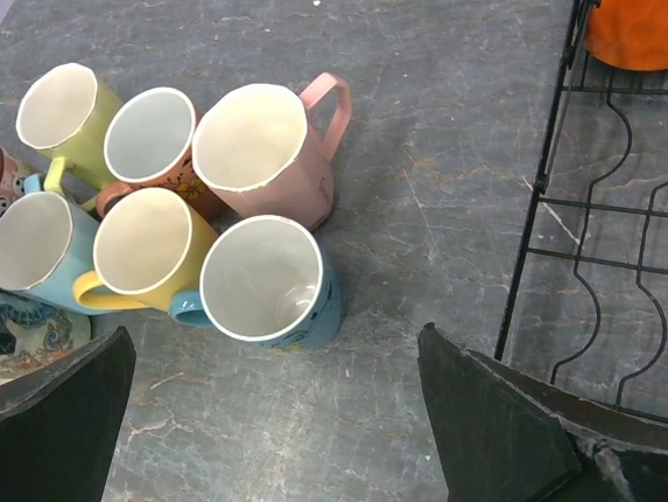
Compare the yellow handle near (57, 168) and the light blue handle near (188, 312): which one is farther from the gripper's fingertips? the yellow handle
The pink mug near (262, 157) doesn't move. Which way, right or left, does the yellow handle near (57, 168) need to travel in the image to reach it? right
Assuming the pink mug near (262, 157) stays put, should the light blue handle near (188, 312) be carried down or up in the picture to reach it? up
